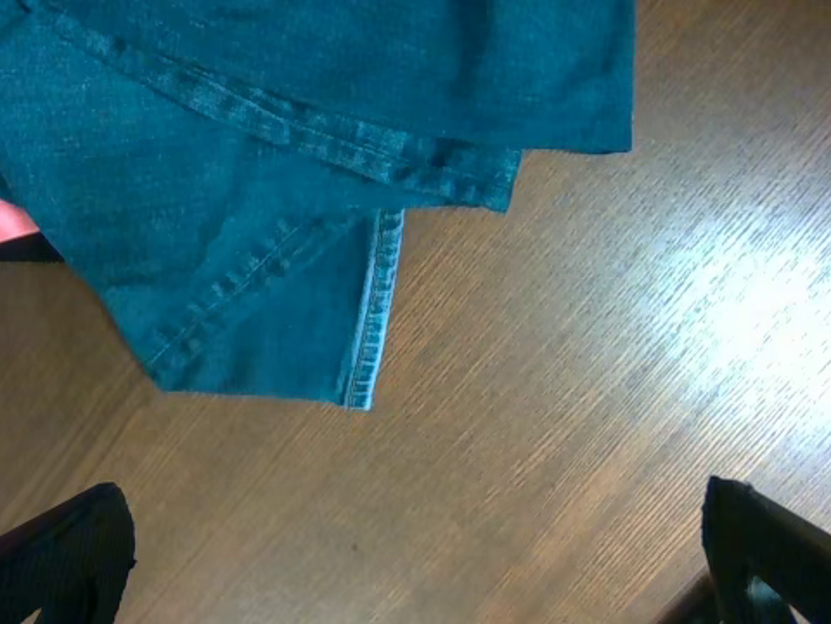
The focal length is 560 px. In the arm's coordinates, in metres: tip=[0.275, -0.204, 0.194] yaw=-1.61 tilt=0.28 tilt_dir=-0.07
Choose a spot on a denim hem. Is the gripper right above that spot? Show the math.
Denim hem: pixel (371, 337)
Spot straight below the gripper: (396, 319)
Error right in the picture ≈ -0.013 m
Error up in the picture ≈ -0.008 m
Picture right, in the arm's axes = (cos(yaw), sin(yaw)) = (cos(-1.61), sin(-1.61)) = (-0.039, -0.999)
Picture up, in the arm's axes = (-sin(yaw), cos(yaw)) = (0.999, -0.039)
Move = error right × picture right + error up × picture up = -0.013 × (-0.039, -0.999) + (-0.008) × (0.999, -0.039) = (-0.007, 0.013) m
New position = tip + move = (0.275, -0.204) + (-0.007, 0.013) = (0.268, -0.191) m
Distance to move = √((-0.007)² + 0.013²) = 0.015 m
Lined up (within 0.02 m)? 0.015 < 0.02, so yes
